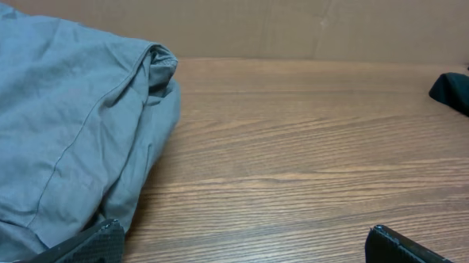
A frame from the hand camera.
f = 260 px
how much do we translate the arm in the plane perpendicular to the gripper's axis to target the grey garment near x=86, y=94
Answer in inches. 5.0 in left / 0.7 in up.
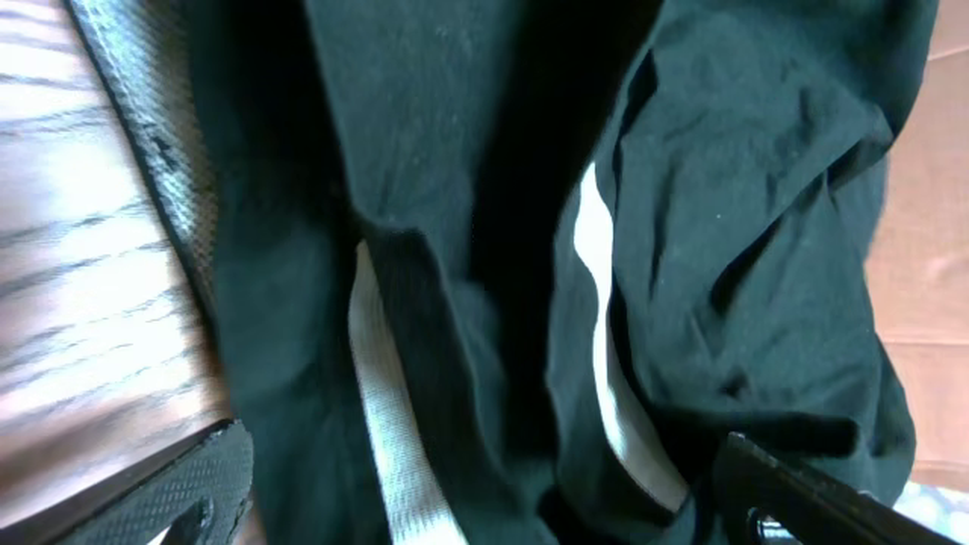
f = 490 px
how much do we translate the arm in the plane perpendicular to the gripper's axis to target the black cloth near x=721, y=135
Answer in inches. 2.8 in right / 1.8 in up.
